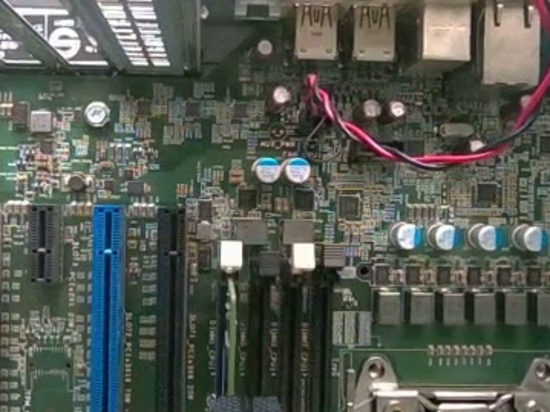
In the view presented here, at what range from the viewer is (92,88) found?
0.641 feet

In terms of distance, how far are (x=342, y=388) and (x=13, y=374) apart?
110 millimetres

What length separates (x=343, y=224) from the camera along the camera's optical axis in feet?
0.676

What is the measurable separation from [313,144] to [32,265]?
100 mm

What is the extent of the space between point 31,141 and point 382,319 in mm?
130

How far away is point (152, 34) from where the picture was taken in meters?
0.147

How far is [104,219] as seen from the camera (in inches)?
7.43

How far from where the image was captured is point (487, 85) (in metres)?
0.182

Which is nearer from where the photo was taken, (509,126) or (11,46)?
(11,46)

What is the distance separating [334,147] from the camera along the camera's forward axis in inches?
8.09

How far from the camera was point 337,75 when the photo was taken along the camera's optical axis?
204mm

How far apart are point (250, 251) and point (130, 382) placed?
59 millimetres

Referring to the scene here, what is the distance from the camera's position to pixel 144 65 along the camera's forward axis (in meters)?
0.184

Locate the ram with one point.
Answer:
(227, 330)

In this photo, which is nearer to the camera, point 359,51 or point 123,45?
point 123,45

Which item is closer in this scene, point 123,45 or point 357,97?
point 123,45

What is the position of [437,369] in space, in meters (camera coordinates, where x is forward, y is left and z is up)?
(0.210, -0.054, -0.055)

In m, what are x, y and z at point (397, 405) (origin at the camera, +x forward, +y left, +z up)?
(0.203, -0.040, -0.065)

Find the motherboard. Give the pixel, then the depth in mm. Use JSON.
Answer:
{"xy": [62, 121], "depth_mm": 194}
